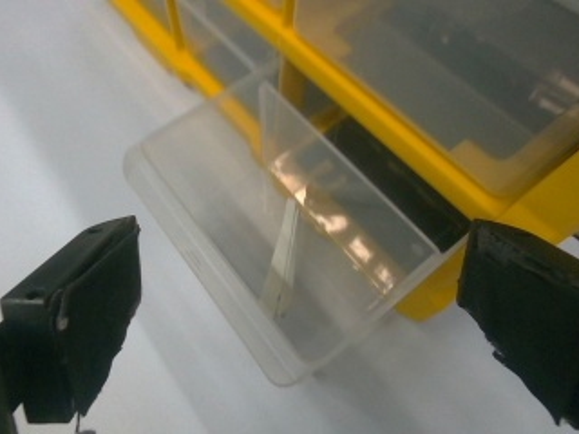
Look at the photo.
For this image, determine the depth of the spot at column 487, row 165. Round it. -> Around 14 centimeters.
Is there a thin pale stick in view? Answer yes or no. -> Yes.
